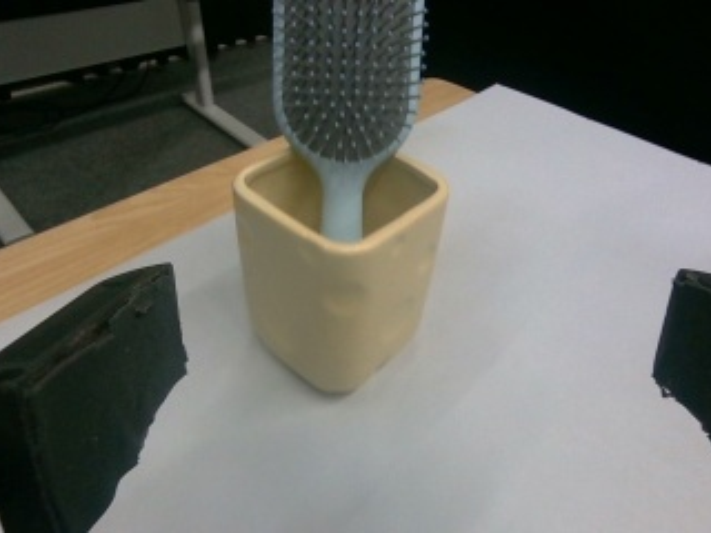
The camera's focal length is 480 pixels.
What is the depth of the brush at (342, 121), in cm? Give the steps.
True size ≈ 6.5 cm
Endpoints: (276, 121), (414, 121)
Apparent size = 414 − 276 = 138 px
Distance = focal length × true size ÷ apparent size = 480 × 6.5 ÷ 138 = 22.6 cm
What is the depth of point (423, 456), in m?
0.250
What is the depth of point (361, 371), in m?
0.257
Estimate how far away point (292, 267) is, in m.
0.213
